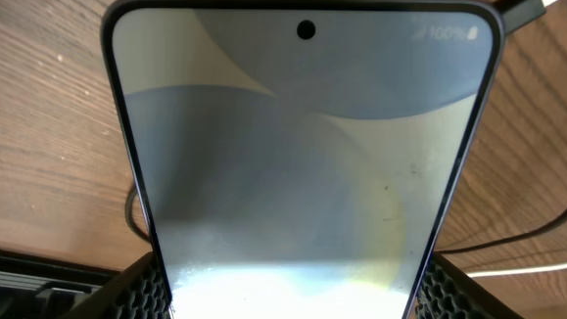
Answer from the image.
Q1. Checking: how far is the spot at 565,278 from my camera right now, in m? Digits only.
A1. 0.464

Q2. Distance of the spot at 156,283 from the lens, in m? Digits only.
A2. 0.086

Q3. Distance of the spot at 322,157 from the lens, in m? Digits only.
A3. 0.071

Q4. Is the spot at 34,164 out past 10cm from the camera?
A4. Yes.

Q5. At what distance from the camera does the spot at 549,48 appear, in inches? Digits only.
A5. 5.3

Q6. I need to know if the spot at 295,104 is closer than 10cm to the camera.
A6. Yes.

